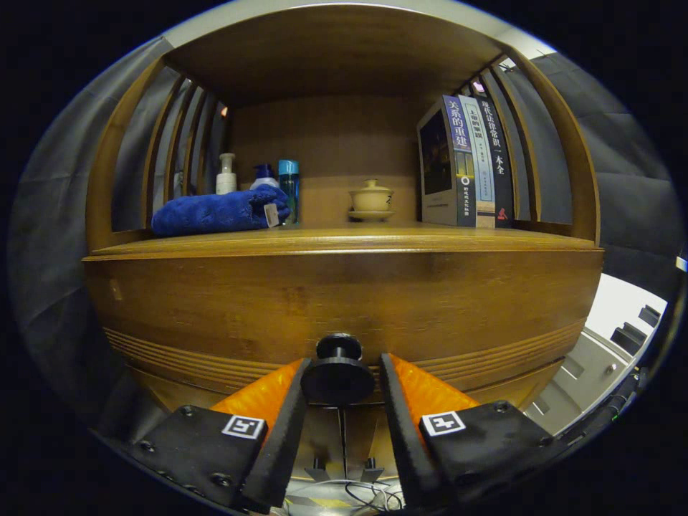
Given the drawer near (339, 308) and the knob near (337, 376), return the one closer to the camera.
The knob
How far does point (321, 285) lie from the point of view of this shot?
~155 millimeters
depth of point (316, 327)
~158 millimeters
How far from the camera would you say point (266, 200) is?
~335 millimeters
